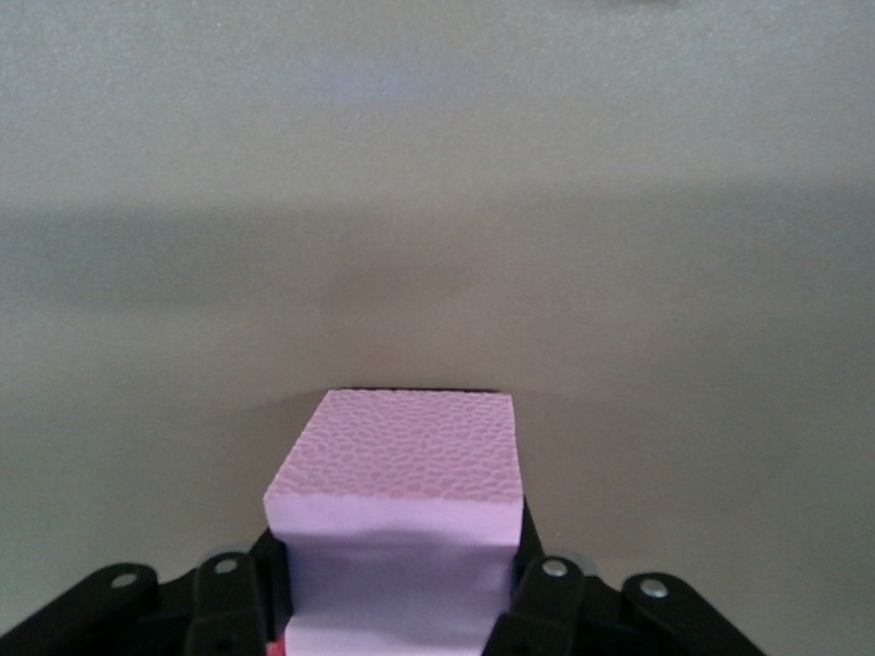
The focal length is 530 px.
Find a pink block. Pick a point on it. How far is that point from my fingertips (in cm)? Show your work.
Where the fingertips would meet: pixel (408, 534), depth ≈ 16.4 cm
Pink block: pixel (393, 502), depth ≈ 11.3 cm
Forward = object depth - fingertip depth = 11.3 - 16.4 = -5.1 cm
Right of the fingertips ≈ 0.0 cm
Down from the fingertips ≈ -2.6 cm
Straight-line distance = √(forward² + right² + down²) = √((-5.1)² + 0.0² + (-2.6)²) = 5.7 cm
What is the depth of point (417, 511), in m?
0.11
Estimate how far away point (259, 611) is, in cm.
9.3
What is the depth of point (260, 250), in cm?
15.9
